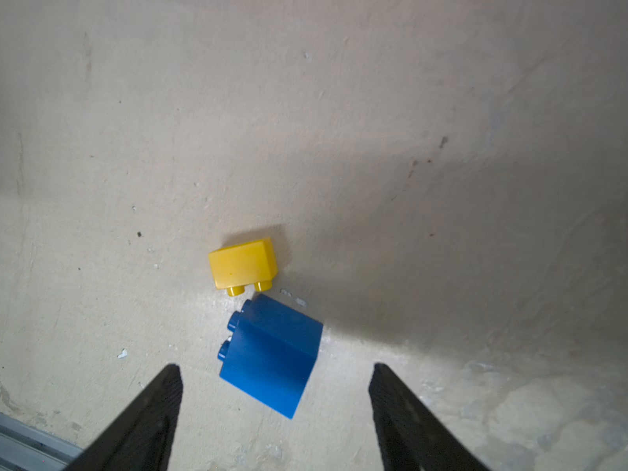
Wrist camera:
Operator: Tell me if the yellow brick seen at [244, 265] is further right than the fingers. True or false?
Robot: False
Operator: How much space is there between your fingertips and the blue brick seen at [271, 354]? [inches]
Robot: 1 in
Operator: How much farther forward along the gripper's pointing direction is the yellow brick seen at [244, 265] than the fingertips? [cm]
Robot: 5 cm
